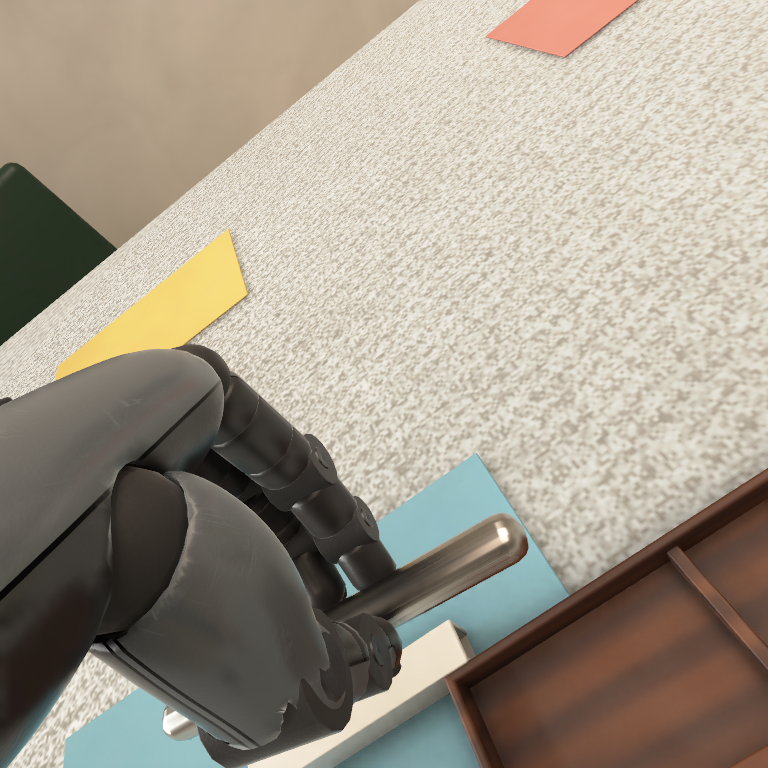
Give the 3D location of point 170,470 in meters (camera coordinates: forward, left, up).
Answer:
(0.096, 0.037, -0.015)

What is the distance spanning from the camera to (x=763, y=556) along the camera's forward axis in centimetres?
23.7

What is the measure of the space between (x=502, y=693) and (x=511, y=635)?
0.03 m

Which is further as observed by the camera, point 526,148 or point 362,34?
point 362,34

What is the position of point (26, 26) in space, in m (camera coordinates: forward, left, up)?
(1.915, 1.235, 1.235)

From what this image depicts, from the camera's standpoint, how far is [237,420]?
13.8cm

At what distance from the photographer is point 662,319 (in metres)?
0.34

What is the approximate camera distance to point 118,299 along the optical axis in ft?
2.83

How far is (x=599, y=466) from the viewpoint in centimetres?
30.3

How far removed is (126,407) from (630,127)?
1.605 feet

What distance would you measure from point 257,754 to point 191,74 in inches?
99.12

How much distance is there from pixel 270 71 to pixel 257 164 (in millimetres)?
1639

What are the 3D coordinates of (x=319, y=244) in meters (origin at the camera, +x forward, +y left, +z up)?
(0.621, 0.072, 0.156)

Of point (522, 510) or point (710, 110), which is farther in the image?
point (710, 110)

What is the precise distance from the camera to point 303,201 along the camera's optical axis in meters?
0.71

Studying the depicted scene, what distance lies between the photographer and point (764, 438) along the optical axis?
0.879ft

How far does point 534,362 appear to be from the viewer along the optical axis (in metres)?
0.37

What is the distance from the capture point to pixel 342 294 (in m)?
0.54

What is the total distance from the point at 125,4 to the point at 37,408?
2.47 metres

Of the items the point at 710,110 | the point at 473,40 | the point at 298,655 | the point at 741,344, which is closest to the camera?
the point at 298,655

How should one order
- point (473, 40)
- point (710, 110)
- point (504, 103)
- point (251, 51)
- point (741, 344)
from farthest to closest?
point (251, 51)
point (473, 40)
point (504, 103)
point (710, 110)
point (741, 344)

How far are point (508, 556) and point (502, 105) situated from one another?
56.0 centimetres

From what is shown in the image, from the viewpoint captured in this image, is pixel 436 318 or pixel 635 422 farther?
pixel 436 318
